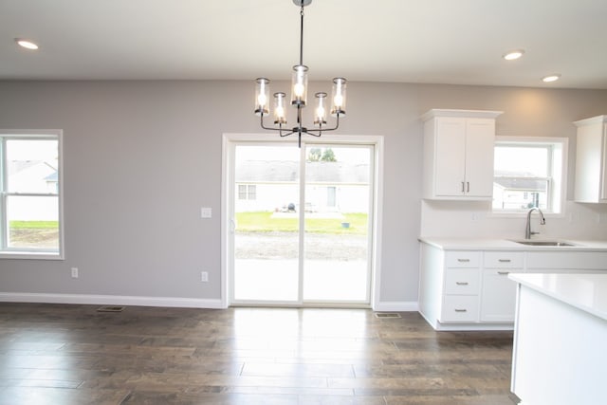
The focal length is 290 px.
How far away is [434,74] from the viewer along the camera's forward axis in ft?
10.4

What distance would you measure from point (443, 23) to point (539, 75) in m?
1.73

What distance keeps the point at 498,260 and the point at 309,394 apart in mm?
2283

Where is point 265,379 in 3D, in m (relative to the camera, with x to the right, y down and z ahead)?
(-0.29, 1.34, 2.19)

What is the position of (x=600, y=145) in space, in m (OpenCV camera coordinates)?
(3.31, -0.63, 3.24)

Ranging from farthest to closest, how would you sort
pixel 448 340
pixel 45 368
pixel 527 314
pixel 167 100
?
pixel 167 100 → pixel 448 340 → pixel 45 368 → pixel 527 314

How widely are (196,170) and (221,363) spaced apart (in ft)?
6.97

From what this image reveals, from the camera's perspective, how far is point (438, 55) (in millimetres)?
2744

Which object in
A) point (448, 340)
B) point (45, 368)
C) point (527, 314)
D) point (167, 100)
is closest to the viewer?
point (527, 314)

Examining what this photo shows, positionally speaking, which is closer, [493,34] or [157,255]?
[493,34]

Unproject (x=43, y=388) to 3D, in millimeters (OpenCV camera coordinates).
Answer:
(-1860, 1328, 2078)

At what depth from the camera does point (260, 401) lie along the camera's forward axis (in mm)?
1963

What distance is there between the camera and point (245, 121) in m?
3.45

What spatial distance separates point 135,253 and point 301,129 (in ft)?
9.31

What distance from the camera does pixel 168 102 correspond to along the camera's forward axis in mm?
3465

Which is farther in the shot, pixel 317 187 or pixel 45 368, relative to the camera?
pixel 317 187

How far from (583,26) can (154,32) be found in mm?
3402

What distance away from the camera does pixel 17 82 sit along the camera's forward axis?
3506 mm

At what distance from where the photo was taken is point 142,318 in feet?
10.5

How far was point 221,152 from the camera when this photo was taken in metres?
3.47

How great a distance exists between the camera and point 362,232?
365cm

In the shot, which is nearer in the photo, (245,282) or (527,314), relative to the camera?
(527,314)

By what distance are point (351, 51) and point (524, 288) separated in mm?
2347
